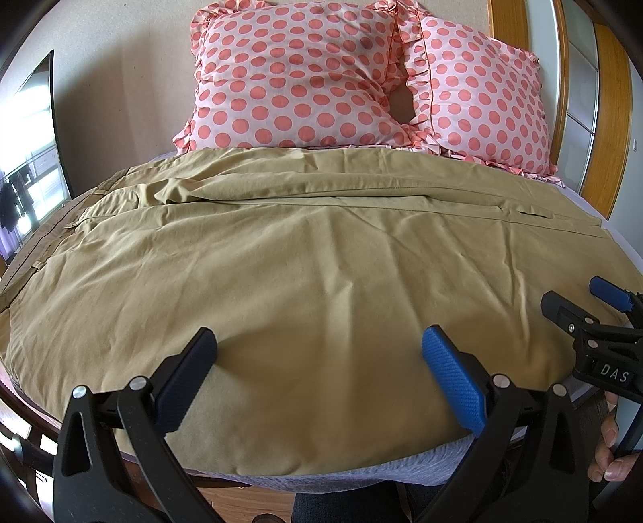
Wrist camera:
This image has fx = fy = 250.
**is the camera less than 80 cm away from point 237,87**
Yes.

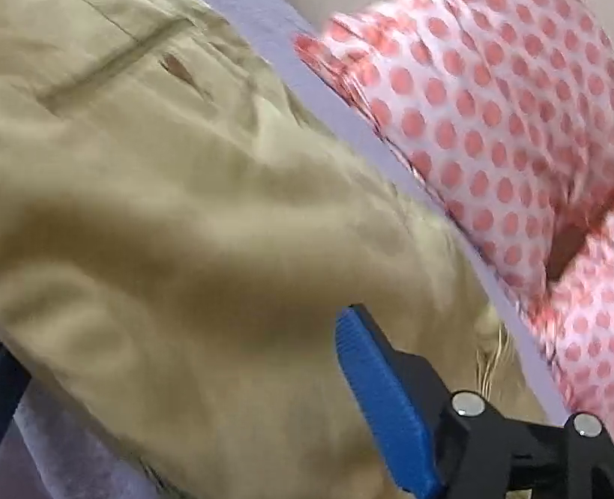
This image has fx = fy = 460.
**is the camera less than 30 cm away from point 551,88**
No.

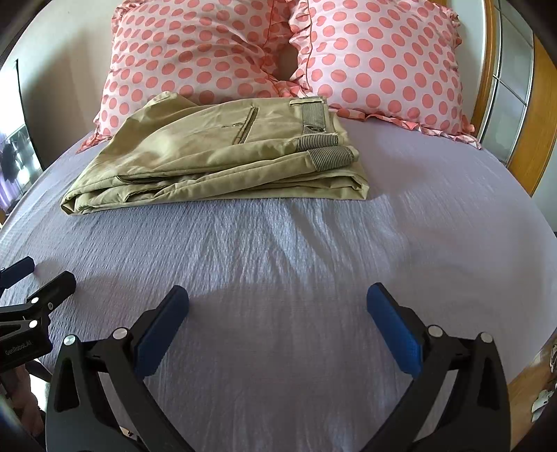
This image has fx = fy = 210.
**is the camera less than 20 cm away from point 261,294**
Yes.

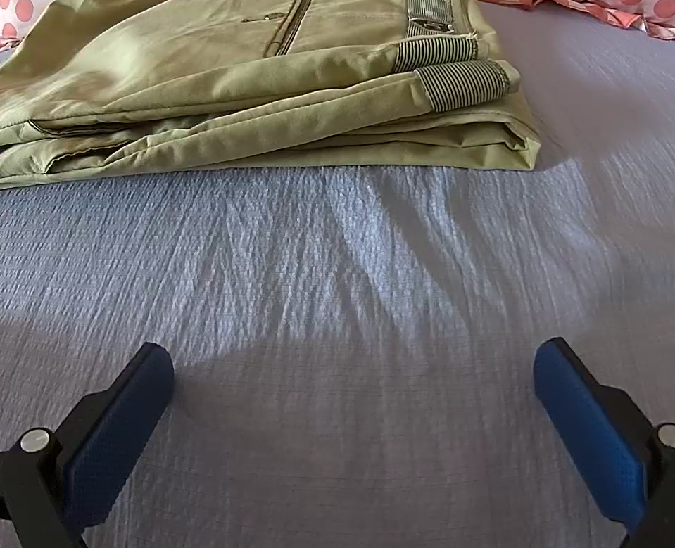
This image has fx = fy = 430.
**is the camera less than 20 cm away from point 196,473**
Yes.

